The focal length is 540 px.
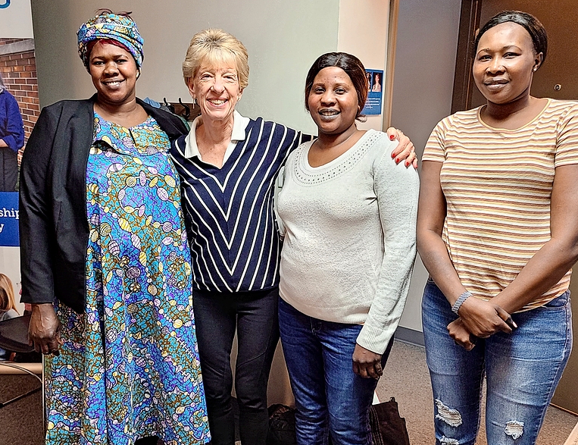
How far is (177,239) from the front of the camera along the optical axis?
165cm

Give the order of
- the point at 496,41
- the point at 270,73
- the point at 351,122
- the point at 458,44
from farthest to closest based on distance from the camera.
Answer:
the point at 458,44 → the point at 270,73 → the point at 351,122 → the point at 496,41

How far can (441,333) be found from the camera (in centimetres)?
139

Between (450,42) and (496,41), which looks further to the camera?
(450,42)

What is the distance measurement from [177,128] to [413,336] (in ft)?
7.30

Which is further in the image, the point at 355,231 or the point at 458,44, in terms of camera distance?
the point at 458,44

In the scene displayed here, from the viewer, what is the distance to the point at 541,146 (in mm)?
1218

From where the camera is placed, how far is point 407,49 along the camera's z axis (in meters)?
3.00

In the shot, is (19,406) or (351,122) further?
(19,406)

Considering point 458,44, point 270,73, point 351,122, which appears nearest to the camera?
point 351,122

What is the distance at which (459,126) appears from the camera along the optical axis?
4.52ft

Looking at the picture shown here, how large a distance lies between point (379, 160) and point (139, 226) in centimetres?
73

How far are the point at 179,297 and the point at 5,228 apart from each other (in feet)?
5.11

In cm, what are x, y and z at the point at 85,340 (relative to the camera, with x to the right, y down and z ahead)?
(-63, 36, 167)

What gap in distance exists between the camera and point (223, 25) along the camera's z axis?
91.5 inches

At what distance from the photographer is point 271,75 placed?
2235mm

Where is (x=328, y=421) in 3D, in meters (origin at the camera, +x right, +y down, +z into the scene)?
(0.12, 0.60, 1.63)

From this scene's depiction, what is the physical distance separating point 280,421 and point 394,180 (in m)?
1.10

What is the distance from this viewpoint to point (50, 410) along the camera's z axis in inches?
69.5

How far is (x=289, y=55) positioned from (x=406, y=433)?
151 cm

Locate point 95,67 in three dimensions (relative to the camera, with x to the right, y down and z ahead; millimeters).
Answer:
(-579, -464, 1603)

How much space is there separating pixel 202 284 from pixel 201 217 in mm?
208

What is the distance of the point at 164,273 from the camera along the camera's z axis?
5.40 feet
